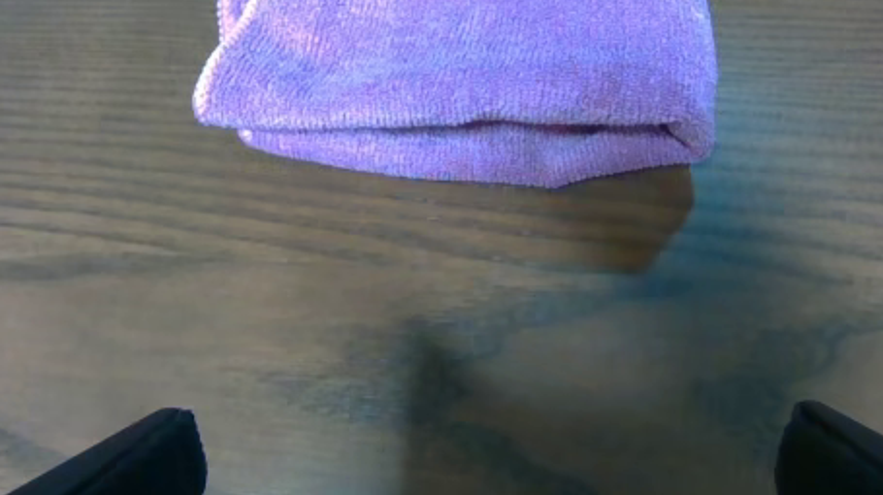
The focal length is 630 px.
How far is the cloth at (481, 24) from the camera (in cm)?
19.5
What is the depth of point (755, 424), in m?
0.162
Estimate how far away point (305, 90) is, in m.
0.181
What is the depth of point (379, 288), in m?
0.190
